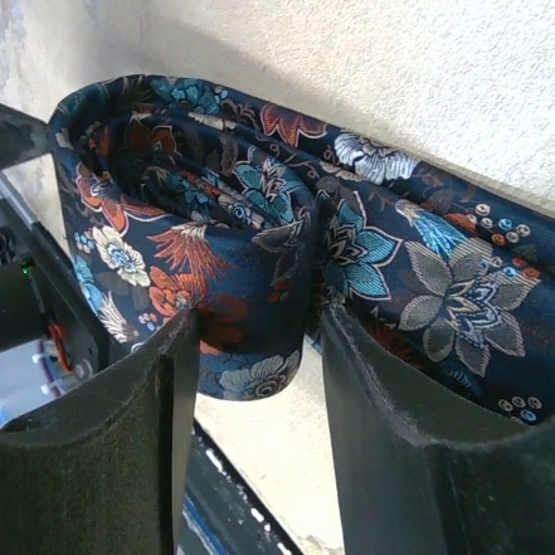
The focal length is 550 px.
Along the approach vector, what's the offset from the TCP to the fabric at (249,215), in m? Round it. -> approximately 0.03 m
